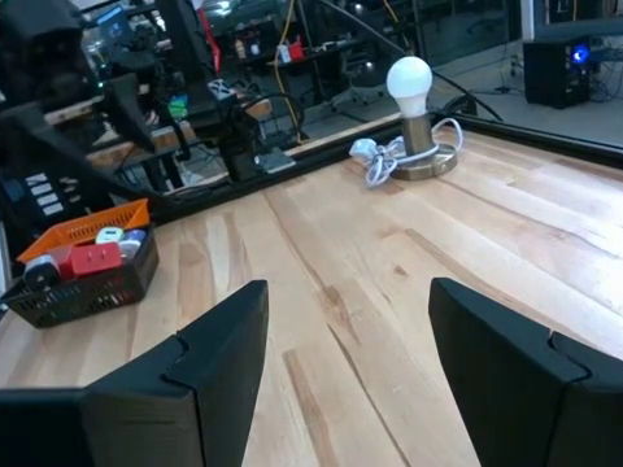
Could you figure out which of the point at (x=387, y=164) and the point at (x=591, y=249) is farther away? Format: JSON
=> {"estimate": "point at (x=387, y=164)"}
For this image, is the point at (x=369, y=428) less than 60 centimetres away from the camera? Format: JSON
=> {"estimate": true}
the point at (x=371, y=105) vs the point at (x=196, y=376), which is further away
Format: JSON
=> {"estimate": "point at (x=371, y=105)"}
